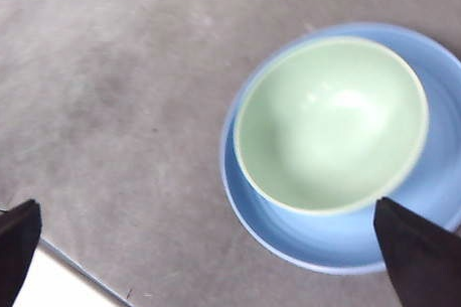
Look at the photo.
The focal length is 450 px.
### Is the green bowl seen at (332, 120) left or right of the gripper, and by how much?
Options: 0.104 meters to the left | 0.104 meters to the right
0.104 meters to the right

### does the gripper need to shift right to line up with the blue plate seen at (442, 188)
Options: No | Yes
Yes

### Find the distance between the blue plate and the camera.
Options: 0.075 meters | 0.317 meters | 0.121 meters | 0.196 meters
0.317 meters

